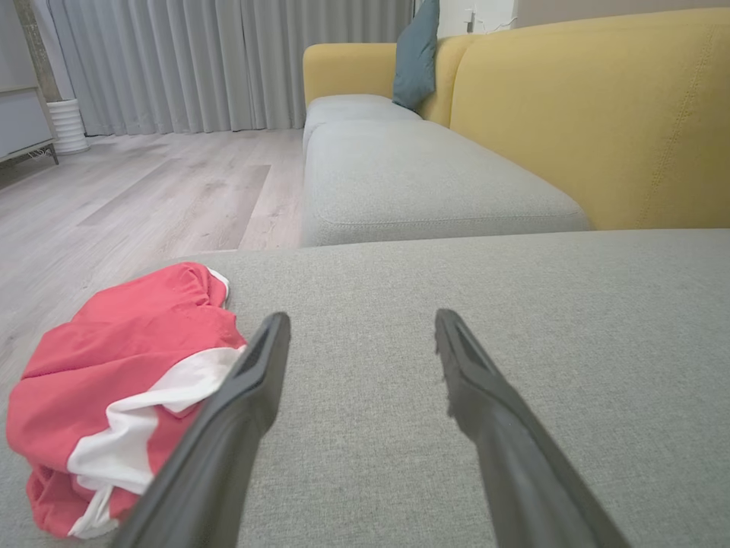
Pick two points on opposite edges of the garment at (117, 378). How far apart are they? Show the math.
Physical size ≈ 23.5 cm
Opposite edges: (30, 502), (199, 265)
Size in the image = √((199 - 30)² + (502 - 265)²) = 291 px
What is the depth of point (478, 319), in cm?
33.4
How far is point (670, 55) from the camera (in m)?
0.581
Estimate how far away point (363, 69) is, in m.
2.492
